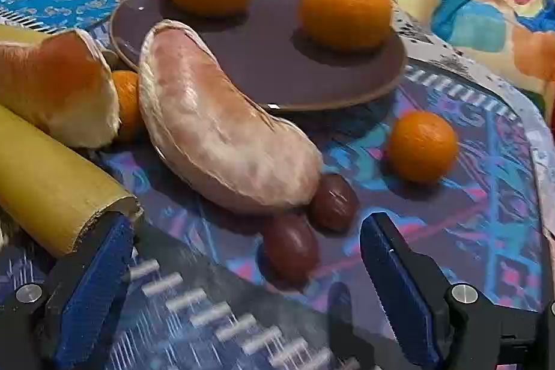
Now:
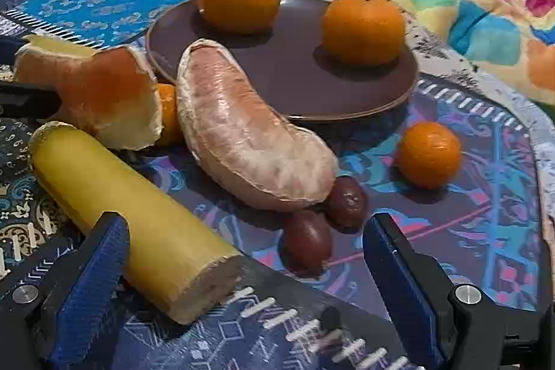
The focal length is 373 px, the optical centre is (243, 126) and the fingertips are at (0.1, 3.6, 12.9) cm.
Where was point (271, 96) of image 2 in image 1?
[245, 83]
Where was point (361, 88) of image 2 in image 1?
[344, 74]
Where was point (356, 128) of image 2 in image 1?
[340, 118]
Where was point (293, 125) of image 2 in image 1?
[271, 116]
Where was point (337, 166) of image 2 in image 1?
[321, 161]
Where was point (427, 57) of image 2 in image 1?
[413, 41]
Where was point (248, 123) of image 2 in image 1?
[220, 114]
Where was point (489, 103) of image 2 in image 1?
[480, 90]
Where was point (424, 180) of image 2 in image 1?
[418, 175]
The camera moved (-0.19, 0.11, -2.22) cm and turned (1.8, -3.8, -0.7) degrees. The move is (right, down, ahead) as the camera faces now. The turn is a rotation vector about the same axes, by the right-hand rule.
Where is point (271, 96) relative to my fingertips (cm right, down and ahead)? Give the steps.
Same point in image 1: (245, 83)
Lens distortion: small
Without the rotation = (245, 83) rotated by (-1.8, 3.8, 0.7) degrees = (270, 95)
Parallax in x = 270 - 271 = -1 px, too small to triangulate
Depth by eye ~ 23.0 cm
Right of the camera = (x - centre x) * depth / focal length = (271 - 243) * 23.0 / 373 = 1.7 cm
Down from the camera = (y - centre y) * depth / focal length = (96 - 126) * 23.0 / 373 = -1.8 cm
Offset = (right, down, depth) - fingertips = (1.7, -1.8, 23.0) - (0.1, 3.6, 12.9) = (1.6, -5.4, 10.1) cm
Is that point where the fingertips would close? no
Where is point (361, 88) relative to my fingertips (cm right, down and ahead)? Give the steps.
Same point in image 1: (344, 74)
Lens distortion: too large to triangulate
Depth by eye ~ 24.0 cm
Right of the camera ~ 7.9 cm
Down from the camera ~ -2.5 cm
Offset = (right, down, depth) - fingertips = (7.9, -2.5, 24.0) - (0.1, 3.6, 12.9) = (7.8, -6.1, 11.1) cm
Is that point where the fingertips would close? no
